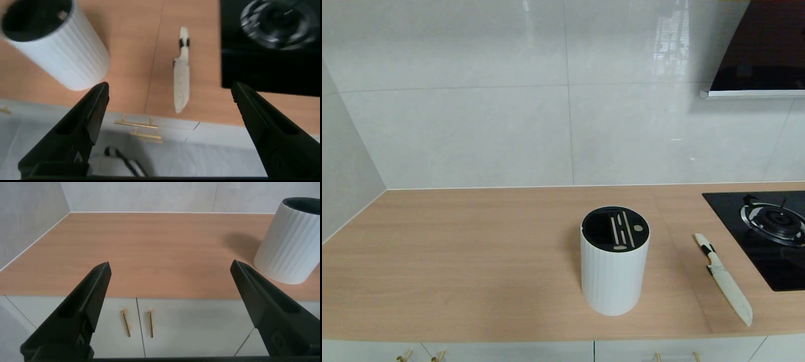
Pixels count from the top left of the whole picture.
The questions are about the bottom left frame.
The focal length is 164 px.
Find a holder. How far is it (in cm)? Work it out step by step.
Position in the image: (293, 239)
Opposite edges: (277, 280), (316, 198)
Size in the image = sqrt((316 - 277)**2 + (280 - 198)**2) = 91 px
True size ~ 23.8 cm
Depth = focal length * true size / size in the image = 164 * 23.8 / 91 = 42.9 cm
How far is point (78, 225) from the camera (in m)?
0.770
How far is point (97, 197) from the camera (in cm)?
85.8
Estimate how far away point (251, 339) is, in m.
0.636
